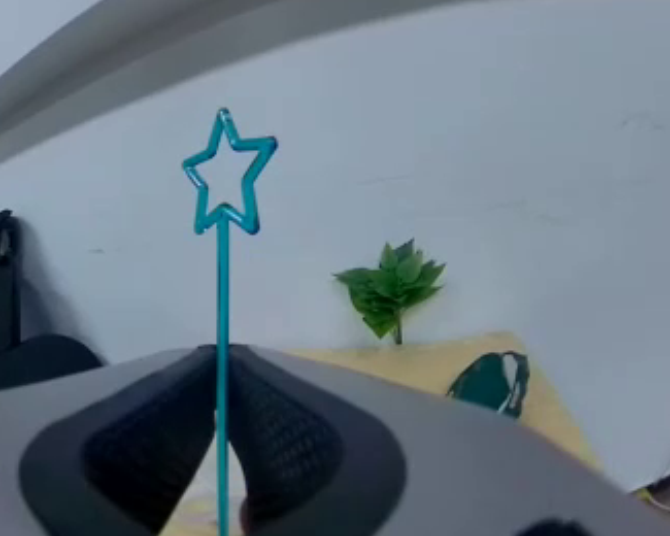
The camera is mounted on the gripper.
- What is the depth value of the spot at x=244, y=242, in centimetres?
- 61.2 centimetres.
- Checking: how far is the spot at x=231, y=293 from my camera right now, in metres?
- 0.650 metres.
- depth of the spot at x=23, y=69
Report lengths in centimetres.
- 38.3 centimetres.
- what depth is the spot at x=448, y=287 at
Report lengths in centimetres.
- 60.7 centimetres.
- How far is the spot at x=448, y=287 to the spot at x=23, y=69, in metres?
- 1.064 metres.
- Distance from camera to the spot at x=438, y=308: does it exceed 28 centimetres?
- Yep.
